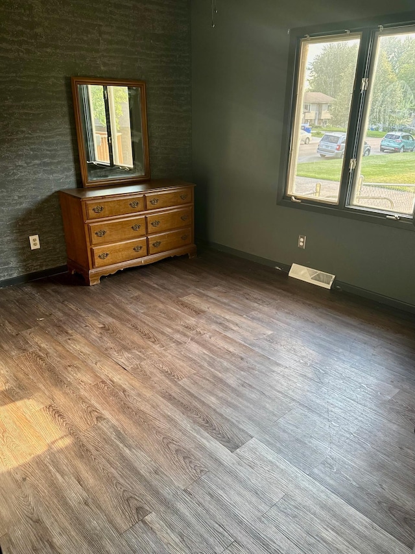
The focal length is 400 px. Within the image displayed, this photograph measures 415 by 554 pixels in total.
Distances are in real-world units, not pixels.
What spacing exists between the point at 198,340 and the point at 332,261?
1.50 m

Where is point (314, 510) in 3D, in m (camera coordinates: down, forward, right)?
(0.92, 1.56, 0.42)

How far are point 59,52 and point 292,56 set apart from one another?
76.8 inches

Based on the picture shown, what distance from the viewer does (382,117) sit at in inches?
116

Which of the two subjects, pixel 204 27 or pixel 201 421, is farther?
pixel 204 27

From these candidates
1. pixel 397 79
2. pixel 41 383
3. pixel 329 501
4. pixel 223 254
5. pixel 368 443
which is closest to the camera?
pixel 329 501

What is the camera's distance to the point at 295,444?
6.18 ft

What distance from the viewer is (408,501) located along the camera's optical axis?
1601 mm

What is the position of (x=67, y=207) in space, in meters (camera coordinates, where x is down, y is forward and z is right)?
(-0.61, 3.54, -1.24)

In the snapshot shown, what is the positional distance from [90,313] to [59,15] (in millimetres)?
2453

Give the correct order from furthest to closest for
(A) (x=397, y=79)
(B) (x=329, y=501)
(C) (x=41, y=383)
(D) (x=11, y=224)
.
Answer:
(D) (x=11, y=224), (A) (x=397, y=79), (C) (x=41, y=383), (B) (x=329, y=501)

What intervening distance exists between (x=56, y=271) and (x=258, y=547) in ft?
10.1

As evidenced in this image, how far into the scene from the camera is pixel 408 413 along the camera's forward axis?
81.6 inches

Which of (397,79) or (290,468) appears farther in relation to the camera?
(397,79)

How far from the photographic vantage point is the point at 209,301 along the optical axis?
10.8 feet

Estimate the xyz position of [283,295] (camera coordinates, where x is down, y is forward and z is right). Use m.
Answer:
(0.16, 3.42, 0.65)

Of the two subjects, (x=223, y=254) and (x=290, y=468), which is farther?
(x=223, y=254)

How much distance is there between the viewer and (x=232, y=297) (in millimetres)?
3379

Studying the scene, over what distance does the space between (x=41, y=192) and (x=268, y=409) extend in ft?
8.89

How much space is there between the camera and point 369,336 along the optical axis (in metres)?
2.78

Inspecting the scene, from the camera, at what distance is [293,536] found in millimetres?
1467

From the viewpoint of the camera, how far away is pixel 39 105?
11.0 ft

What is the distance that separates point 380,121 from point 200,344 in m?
2.12
